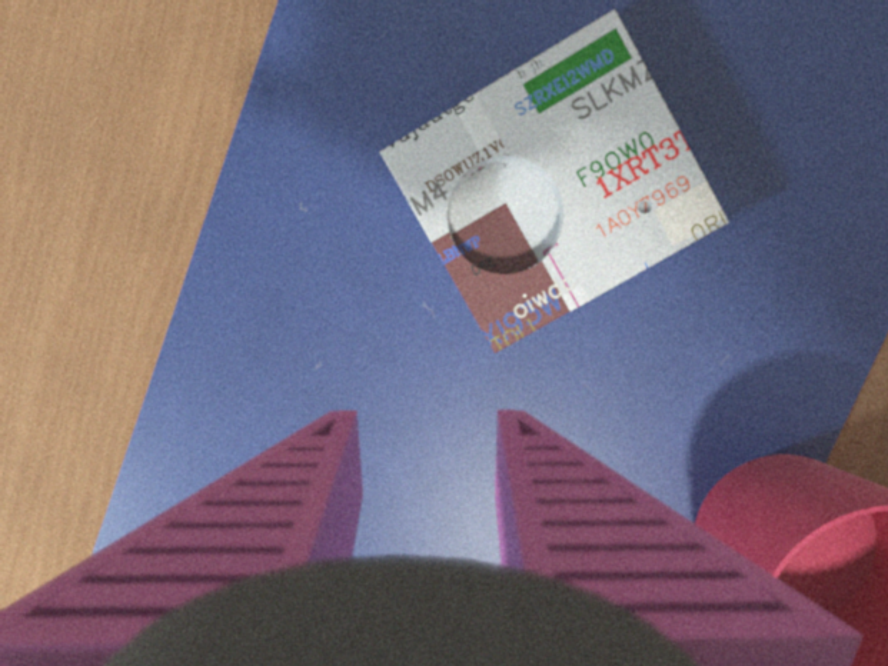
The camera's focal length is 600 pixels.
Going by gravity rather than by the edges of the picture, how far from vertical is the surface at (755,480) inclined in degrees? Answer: about 4°
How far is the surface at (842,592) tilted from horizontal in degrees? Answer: about 0°
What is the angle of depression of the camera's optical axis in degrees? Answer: about 84°
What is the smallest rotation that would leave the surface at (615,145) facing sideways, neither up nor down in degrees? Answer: about 90°
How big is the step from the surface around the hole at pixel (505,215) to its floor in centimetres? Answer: about 1.3 centimetres
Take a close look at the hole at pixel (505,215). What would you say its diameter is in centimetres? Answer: about 4.6 centimetres
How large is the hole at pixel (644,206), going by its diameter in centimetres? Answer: about 0.6 centimetres
